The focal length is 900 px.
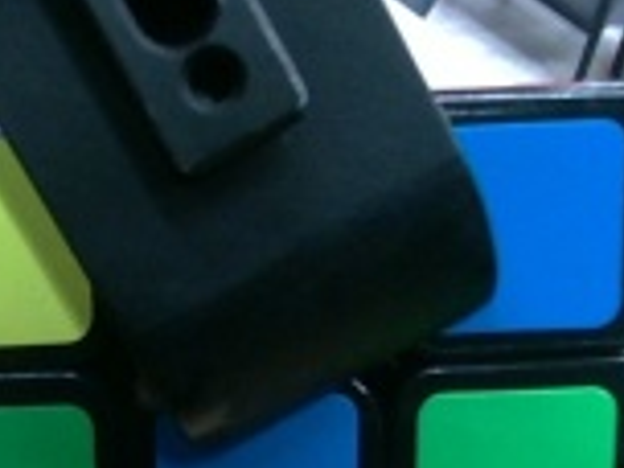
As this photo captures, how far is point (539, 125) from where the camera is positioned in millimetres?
71

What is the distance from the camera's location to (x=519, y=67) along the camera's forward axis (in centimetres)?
327.2

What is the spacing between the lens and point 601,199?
7.2cm

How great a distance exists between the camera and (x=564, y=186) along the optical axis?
0.236 feet

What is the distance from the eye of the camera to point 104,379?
0.066 m

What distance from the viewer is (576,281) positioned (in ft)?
0.240

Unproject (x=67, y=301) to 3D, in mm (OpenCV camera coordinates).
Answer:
(-19, 5, 66)

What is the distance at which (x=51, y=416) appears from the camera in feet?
0.217

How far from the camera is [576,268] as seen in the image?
0.073m

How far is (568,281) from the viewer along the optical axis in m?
0.073
